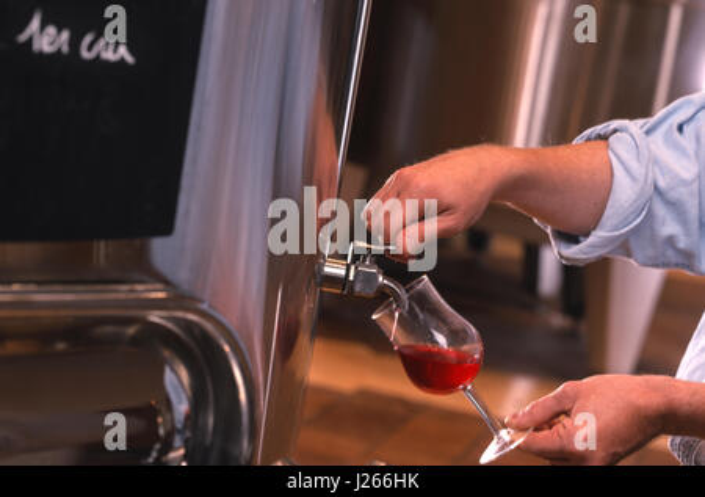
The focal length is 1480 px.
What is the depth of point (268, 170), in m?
0.950
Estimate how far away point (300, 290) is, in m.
0.997
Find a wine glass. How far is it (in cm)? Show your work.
Pixel: (442, 355)
Edge pixels: (406, 287), (509, 450)
Apparent span = √((509 − 406)² + (450 − 287)²) = 193 px
Real span ≈ 15.7 cm
Depth = focal length × real span ÷ apparent span = 1480 × 15.7 ÷ 193 = 120.4 cm
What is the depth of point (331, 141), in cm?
99.5
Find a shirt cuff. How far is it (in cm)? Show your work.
Pixel: (619, 195)
Edge pixels: (586, 262), (639, 121)
Apparent span = √((639 − 586)² + (262 − 121)²) = 151 px
Real span ≈ 14.1 cm
Depth = focal length × real span ÷ apparent span = 1480 × 14.1 ÷ 151 = 138.2 cm
